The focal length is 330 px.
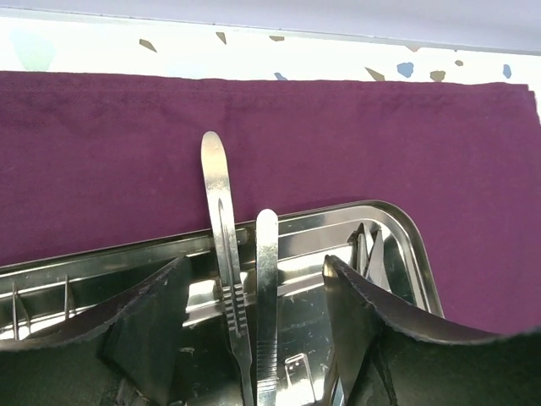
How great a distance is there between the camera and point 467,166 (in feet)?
0.773

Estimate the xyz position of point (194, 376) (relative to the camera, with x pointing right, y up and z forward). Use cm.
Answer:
(-3.6, -7.5, 14.3)

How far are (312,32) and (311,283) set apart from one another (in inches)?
6.27

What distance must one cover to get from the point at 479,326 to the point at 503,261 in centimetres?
5.2

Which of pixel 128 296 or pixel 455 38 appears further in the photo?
pixel 455 38

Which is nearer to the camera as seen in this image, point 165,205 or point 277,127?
point 165,205

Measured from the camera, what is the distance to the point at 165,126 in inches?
6.33

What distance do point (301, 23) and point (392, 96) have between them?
0.077m

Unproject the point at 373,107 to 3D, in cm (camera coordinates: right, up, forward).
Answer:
(6.3, 6.3, 21.2)

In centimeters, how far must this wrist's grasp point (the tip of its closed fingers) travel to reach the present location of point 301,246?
3.4

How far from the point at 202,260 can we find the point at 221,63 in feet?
0.358

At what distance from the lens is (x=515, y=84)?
0.279m

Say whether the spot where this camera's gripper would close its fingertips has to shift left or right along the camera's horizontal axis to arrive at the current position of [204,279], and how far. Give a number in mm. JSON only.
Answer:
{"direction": "left", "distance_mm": 25}

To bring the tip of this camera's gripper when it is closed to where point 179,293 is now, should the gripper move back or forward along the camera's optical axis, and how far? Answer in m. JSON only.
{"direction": "back", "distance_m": 0.022}

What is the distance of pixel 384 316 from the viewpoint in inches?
3.14

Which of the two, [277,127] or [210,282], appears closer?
[210,282]

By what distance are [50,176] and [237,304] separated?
99 millimetres

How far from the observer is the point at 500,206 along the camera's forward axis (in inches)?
9.48

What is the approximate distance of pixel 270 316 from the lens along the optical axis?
0.516 feet

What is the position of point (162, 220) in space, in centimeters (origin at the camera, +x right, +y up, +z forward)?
(-5.2, -0.7, 15.2)

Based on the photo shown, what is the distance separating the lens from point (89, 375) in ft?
0.208

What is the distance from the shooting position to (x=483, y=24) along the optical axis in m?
0.266

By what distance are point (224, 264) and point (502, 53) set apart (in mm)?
310

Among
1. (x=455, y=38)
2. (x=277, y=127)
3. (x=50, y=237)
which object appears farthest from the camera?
(x=455, y=38)

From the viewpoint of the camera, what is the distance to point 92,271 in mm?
136

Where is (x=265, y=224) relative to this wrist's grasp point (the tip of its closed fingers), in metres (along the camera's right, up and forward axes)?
(0.003, 0.015, 0.013)

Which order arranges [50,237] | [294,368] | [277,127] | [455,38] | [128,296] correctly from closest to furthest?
[128,296] < [50,237] < [294,368] < [277,127] < [455,38]
